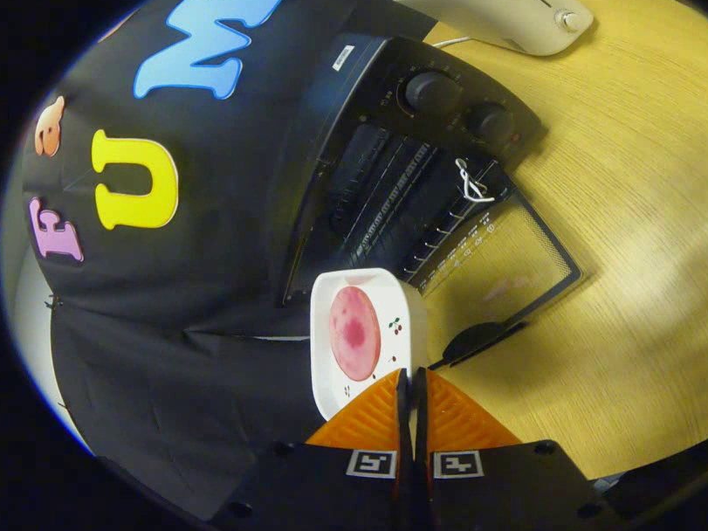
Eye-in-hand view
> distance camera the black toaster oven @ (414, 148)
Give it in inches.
12 in
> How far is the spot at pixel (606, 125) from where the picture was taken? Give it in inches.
6 in
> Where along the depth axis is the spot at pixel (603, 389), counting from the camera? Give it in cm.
14 cm
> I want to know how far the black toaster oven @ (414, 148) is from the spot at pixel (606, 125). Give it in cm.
22 cm
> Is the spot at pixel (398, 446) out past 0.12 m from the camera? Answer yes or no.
no
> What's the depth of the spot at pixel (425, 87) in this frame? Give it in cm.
13 cm
